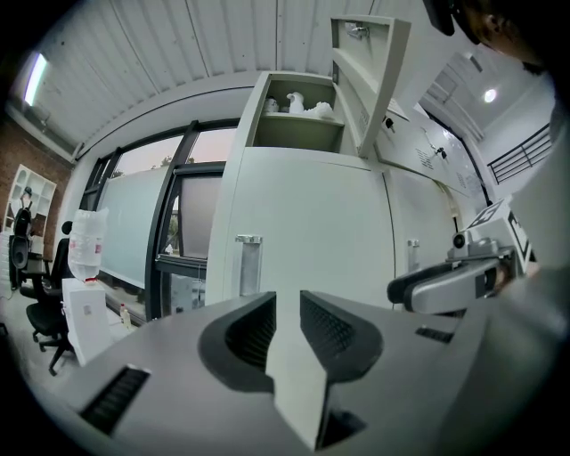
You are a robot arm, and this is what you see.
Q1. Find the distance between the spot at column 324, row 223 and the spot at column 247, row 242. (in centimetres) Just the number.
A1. 12.6

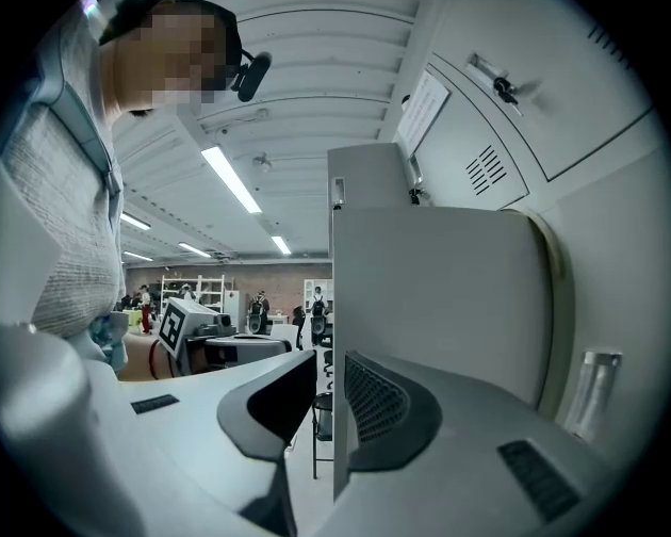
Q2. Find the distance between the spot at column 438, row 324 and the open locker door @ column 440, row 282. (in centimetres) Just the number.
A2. 3.9

